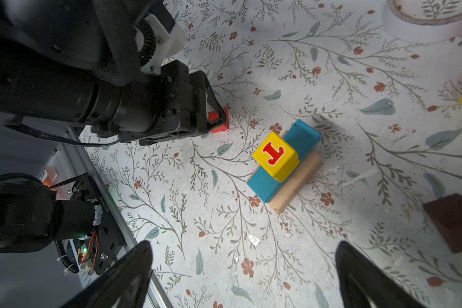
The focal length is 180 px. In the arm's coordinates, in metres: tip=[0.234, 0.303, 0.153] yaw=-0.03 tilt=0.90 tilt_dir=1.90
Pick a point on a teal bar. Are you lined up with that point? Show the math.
Teal bar: at (301, 136)
Spot straight below the gripper: (292, 232)
Offset right in the picture ≈ 0.026 m
Offset up in the picture ≈ 0.091 m
Picture right, in the arm's axes = (cos(yaw), sin(yaw)) = (cos(-0.03), sin(-0.03)) = (1.000, -0.030)
Picture up, in the arm's axes = (-sin(yaw), cos(yaw)) = (0.030, 1.000)
Move = offset right × picture right + offset up × picture up = 0.026 × (1.000, -0.030) + 0.091 × (0.030, 1.000) = (0.029, 0.090) m
Target = tip + move = (0.234, 0.303) + (0.029, 0.090) = (0.263, 0.393) m
Length of the move = √(0.029² + 0.090²) = 0.095 m
Lined up (within 0.02 m)? 0.095 ≥ 0.02, so no
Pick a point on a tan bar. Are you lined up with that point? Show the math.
Tan bar: at (298, 182)
Spot straight below the gripper: (292, 232)
Offset right in the picture ≈ 0.016 m
Offset up in the picture ≈ 0.048 m
Picture right, in the arm's axes = (cos(yaw), sin(yaw)) = (cos(-0.03), sin(-0.03)) = (1.000, -0.030)
Picture up, in the arm's axes = (-sin(yaw), cos(yaw)) = (0.030, 1.000)
Move = offset right × picture right + offset up × picture up = 0.016 × (1.000, -0.030) + 0.048 × (0.030, 1.000) = (0.017, 0.048) m
Target = tip + move = (0.234, 0.303) + (0.017, 0.048) = (0.251, 0.351) m
Length of the move = √(0.017² + 0.048²) = 0.051 m
Lined up (within 0.02 m)? 0.051 ≥ 0.02, so no
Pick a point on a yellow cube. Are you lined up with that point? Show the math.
Yellow cube: at (276, 155)
Spot straight below the gripper: (292, 232)
Offset right in the picture ≈ 0.007 m (as if seen from straight overhead; perspective puts the point's pixel left of the landing spot)
Offset up in the picture ≈ 0.062 m
Picture right, in the arm's axes = (cos(yaw), sin(yaw)) = (cos(-0.03), sin(-0.03)) = (1.000, -0.030)
Picture up, in the arm's axes = (-sin(yaw), cos(yaw)) = (0.030, 1.000)
Move = offset right × picture right + offset up × picture up = 0.007 × (1.000, -0.030) + 0.062 × (0.030, 1.000) = (0.009, 0.062) m
Target = tip + move = (0.234, 0.303) + (0.009, 0.062) = (0.243, 0.365) m
Length of the move = √(0.009² + 0.062²) = 0.063 m
Lined up (within 0.02 m)? 0.063 ≥ 0.02, so no
